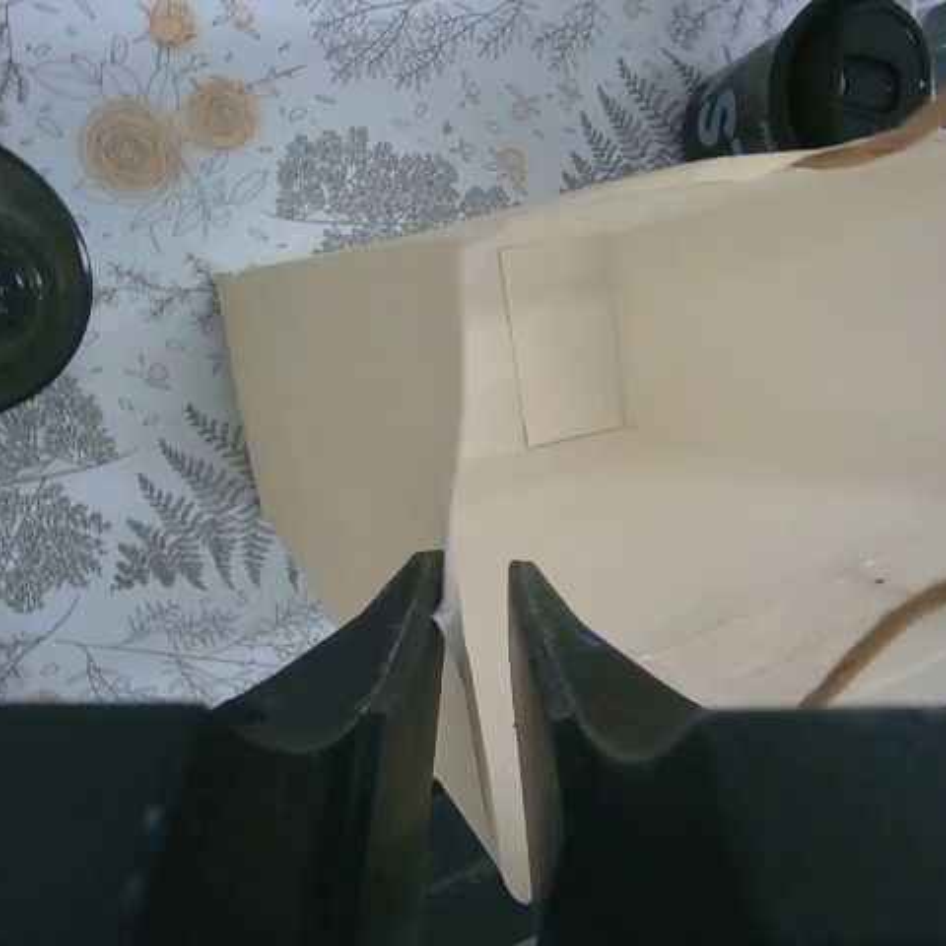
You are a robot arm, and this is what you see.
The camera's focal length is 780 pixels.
The arm's lateral step to align the jaws with the lid at (862,58) is 17.1 cm to the right.
The forward offset of the lid at (862,58) from the gripper's fingertips along the approach axis is 28.5 cm.
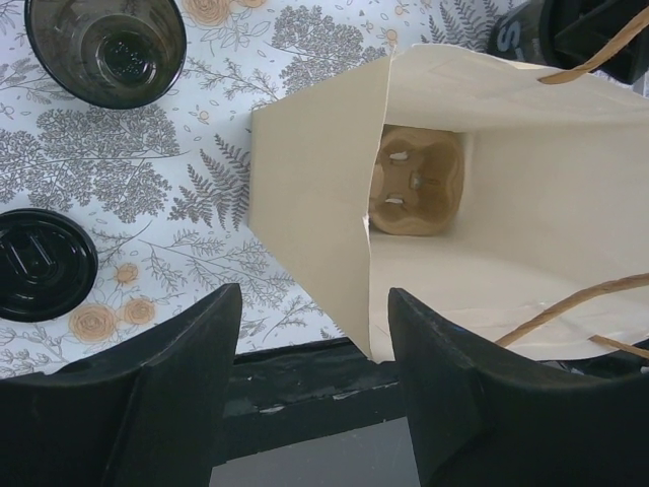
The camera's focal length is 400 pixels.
The arm's lateral step to align the jaws with the bag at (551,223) is 18.4 cm to the right.
The forward offset of the bag from the gripper's fingertips along the approach axis is 13.1 cm.
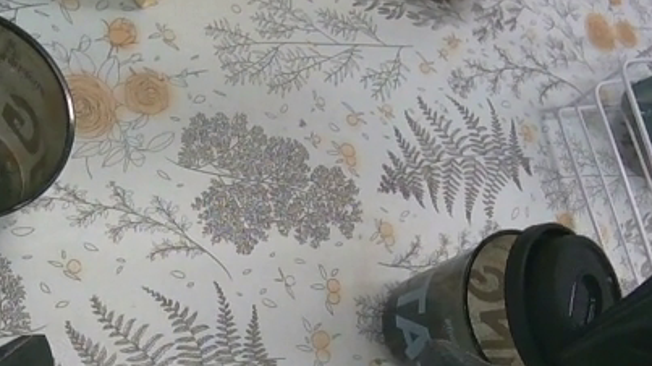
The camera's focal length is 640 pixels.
The arm's lateral step to align the jaws with the black lid at (560,284) is 15.6 cm to the right.
The forward offset of the black lid at (560,284) from the gripper's fingertips along the approach axis is 11.3 cm.
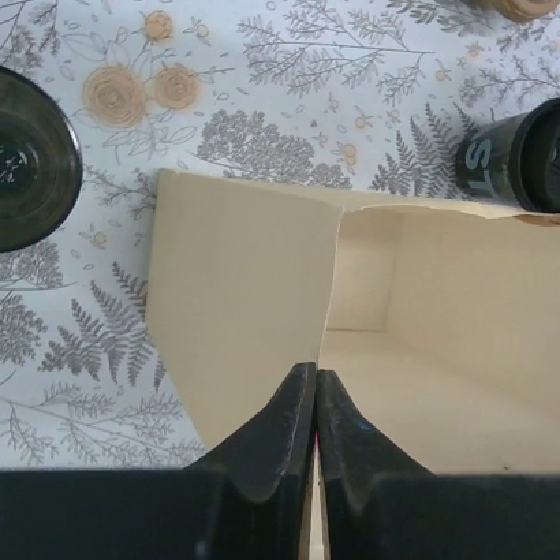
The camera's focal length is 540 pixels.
The arm's lateral step to align the jaws with the brown paper bag at (496,339) is 11.3 cm to the right.
The forward offset of the brown paper bag at (496,339) from the gripper's fingertips along the approach axis is 12.4 cm.
